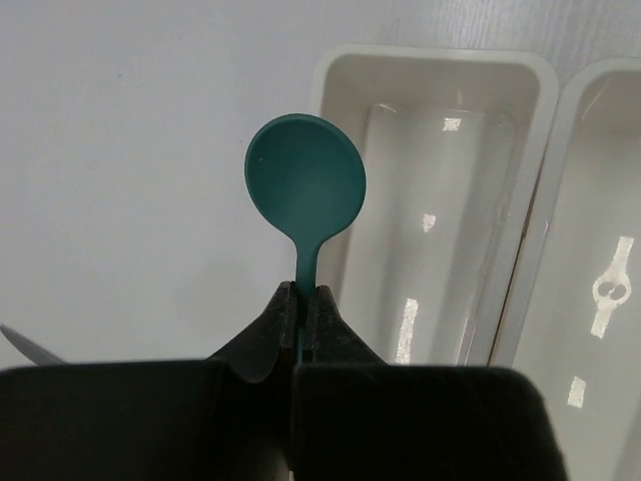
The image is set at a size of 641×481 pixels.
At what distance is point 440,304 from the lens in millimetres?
219

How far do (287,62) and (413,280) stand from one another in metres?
0.152

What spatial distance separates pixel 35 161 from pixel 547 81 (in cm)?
39.3

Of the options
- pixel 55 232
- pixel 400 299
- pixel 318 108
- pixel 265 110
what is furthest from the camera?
pixel 55 232

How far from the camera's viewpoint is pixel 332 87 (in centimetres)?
17.9

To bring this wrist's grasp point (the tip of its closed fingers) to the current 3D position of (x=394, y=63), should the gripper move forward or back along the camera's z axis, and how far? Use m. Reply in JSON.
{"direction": "forward", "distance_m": 0.020}

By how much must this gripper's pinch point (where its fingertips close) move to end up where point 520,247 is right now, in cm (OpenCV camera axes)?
(8.2, -1.6, 0.2)

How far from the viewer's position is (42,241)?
353 millimetres

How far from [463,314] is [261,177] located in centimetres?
14.2

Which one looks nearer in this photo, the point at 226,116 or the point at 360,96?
the point at 360,96

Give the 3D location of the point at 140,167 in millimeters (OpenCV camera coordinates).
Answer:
(-139, -60, 297)

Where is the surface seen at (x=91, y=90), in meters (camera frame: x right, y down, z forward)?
(-0.183, -0.123, 0.307)

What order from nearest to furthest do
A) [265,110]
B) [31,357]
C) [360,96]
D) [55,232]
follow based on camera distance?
[360,96] → [265,110] → [55,232] → [31,357]

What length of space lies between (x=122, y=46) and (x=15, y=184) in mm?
178

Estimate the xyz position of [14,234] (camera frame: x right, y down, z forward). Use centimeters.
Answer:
(-29.3, -1.1, 36.8)

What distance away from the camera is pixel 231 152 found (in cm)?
26.4

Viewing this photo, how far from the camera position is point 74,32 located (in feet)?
1.005

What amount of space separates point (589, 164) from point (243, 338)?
0.181 meters

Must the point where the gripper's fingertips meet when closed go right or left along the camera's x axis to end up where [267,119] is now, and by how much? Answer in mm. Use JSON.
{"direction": "left", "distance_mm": 30}

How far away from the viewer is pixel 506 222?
0.496 ft

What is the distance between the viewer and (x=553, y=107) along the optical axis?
5.48 inches

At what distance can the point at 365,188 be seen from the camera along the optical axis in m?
0.129

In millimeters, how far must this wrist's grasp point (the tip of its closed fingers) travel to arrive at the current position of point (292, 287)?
15

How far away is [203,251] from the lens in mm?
283

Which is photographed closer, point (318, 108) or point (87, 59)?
point (318, 108)

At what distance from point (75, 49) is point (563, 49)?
34.1 cm

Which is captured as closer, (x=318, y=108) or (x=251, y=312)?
(x=318, y=108)
